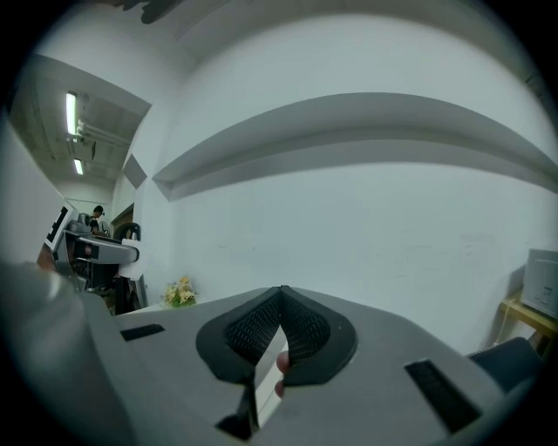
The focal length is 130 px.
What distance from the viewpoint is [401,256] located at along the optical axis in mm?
316

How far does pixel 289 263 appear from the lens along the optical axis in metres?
0.446

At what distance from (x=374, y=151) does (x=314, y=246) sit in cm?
38.8

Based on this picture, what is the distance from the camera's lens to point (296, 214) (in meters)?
0.447

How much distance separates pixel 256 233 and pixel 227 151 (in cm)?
39.3

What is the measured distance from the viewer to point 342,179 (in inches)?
15.64

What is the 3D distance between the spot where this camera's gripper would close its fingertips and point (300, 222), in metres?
0.346

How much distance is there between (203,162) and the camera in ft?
1.937

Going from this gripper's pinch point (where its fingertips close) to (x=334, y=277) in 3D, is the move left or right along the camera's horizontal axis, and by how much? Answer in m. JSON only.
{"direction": "right", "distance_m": 0.181}

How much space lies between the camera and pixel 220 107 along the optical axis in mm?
412

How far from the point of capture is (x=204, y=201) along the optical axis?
0.623m

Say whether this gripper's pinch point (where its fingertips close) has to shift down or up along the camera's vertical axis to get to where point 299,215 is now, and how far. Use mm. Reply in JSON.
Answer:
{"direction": "up", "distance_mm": 75}

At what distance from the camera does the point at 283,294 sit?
9.8 cm

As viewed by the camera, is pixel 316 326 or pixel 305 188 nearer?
pixel 316 326

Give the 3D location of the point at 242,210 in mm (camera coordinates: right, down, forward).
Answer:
(-154, -48, 529)

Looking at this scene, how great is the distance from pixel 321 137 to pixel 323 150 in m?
0.059

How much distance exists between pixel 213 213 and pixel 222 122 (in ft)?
1.310

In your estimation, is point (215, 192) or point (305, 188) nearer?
point (305, 188)

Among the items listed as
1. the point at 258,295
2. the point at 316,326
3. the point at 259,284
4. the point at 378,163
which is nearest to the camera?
the point at 316,326

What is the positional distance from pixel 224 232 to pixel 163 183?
67.6 centimetres

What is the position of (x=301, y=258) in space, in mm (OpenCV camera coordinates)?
(70, 123, 432)

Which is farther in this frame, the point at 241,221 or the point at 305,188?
the point at 241,221

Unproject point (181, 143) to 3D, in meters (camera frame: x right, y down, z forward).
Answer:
(-0.483, -0.387, 0.500)

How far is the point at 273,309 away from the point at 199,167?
2.615 feet

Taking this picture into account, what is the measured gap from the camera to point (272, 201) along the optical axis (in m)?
0.483

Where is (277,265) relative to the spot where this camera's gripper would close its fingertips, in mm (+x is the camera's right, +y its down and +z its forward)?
(-3, 103, 355)

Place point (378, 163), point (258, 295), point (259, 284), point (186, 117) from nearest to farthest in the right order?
point (258, 295) < point (378, 163) < point (259, 284) < point (186, 117)
